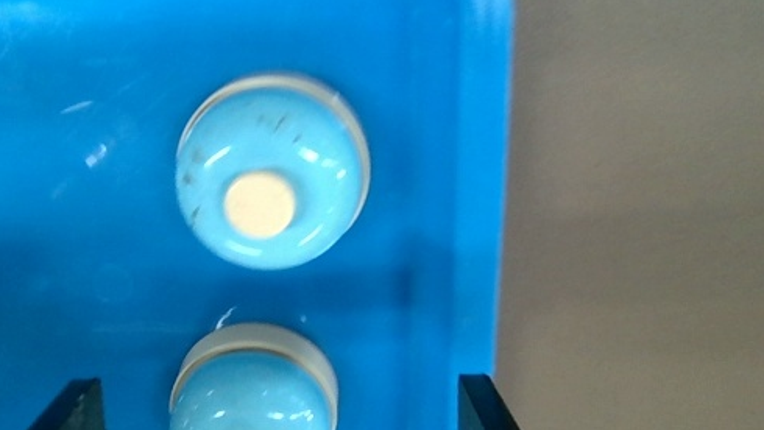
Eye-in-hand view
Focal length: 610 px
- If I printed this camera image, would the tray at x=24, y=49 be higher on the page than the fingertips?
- Yes.
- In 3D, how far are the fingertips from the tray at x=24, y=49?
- Something like 141 millimetres.
